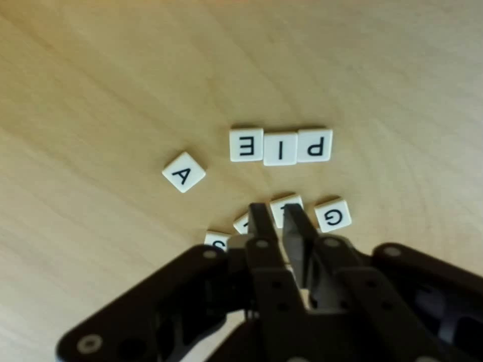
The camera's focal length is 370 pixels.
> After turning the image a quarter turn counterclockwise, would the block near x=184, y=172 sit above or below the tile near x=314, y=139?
Below
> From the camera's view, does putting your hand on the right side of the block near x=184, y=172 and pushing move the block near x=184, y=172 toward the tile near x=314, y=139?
No
